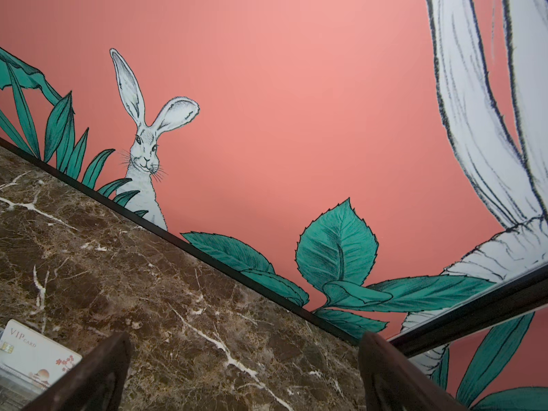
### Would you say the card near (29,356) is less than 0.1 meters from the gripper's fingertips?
no

